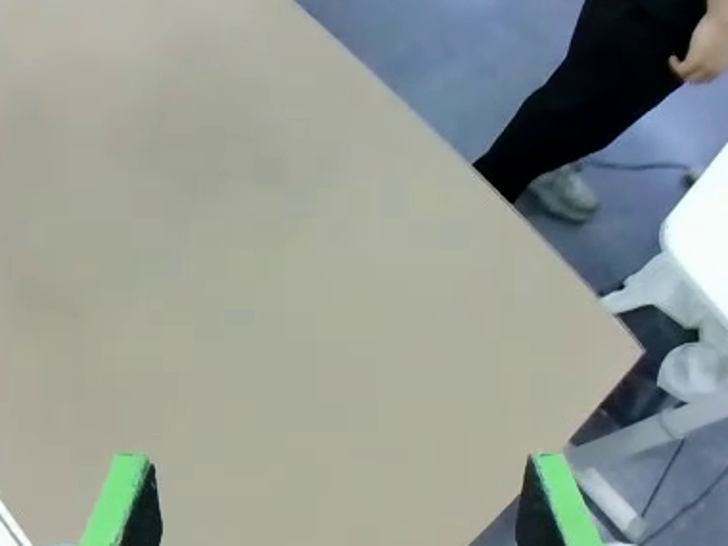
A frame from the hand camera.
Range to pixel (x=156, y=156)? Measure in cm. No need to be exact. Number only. 72
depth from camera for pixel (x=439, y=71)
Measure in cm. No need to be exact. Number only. 199
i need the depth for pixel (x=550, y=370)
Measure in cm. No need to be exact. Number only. 70
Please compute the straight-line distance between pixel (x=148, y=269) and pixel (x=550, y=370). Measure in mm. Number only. 421
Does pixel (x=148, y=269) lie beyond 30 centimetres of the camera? Yes.
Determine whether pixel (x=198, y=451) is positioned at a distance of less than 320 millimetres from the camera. No.
